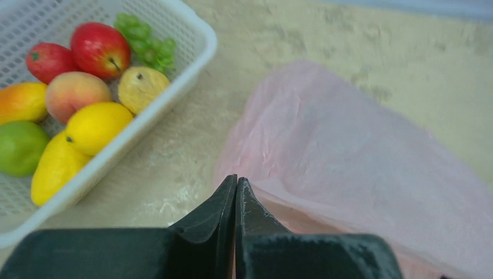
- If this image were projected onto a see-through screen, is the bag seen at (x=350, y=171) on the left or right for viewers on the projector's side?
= right
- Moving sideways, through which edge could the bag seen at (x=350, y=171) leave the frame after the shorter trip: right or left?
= right
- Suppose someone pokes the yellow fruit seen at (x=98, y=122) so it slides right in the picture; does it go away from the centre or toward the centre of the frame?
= toward the centre
